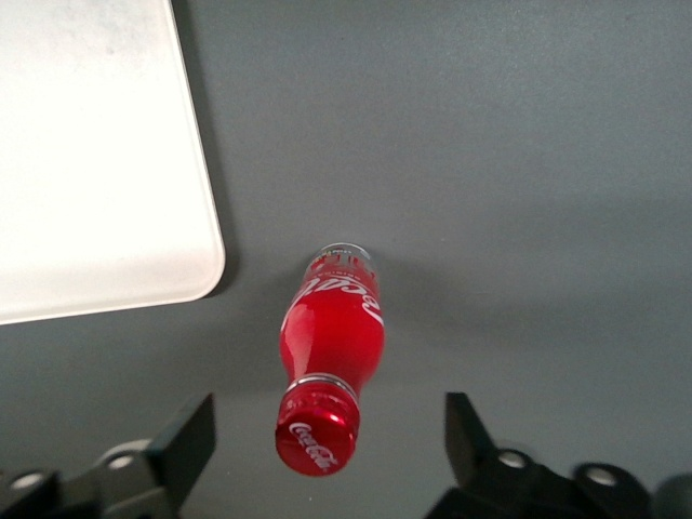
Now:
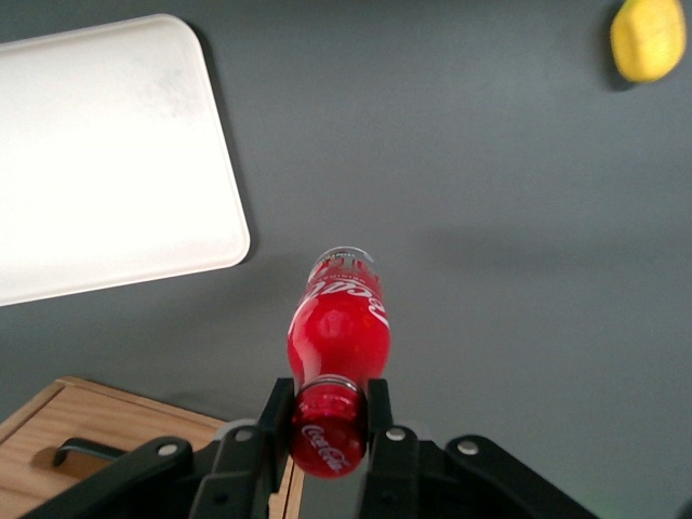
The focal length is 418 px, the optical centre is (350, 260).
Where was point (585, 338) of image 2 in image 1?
out of view
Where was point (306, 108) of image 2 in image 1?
[326, 48]
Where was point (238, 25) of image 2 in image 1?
out of view
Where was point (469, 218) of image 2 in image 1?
[578, 240]
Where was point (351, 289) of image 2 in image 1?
moved
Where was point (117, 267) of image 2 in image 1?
[15, 293]
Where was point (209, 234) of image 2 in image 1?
[161, 246]
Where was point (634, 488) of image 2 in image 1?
out of view
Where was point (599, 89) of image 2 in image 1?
out of view
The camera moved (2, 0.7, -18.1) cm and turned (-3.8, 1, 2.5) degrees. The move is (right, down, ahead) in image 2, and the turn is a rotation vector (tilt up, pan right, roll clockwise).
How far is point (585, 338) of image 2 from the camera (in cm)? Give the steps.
In image 1: out of view, so can't triangulate
Estimated depth ≈ 53.4 cm
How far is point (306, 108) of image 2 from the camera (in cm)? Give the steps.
In image 1: (326, 48)
Lens distortion: small
With the camera's turn undone = (326, 48) rotated by (3.8, -1, -2.5) degrees = (307, 13)
Shift in y = 13 - 108 = -95 px
Pixels from centre = 13 - 260 = -247 px
Depth = (focal length · move down - pixels from centre · move ahead) / shift = (418 · 0.7 - (-247) · (-18.1)) / (-95) = (292.6 - 4470.7) / (-95) = -4178.1 / (-95) = 44.0 cm
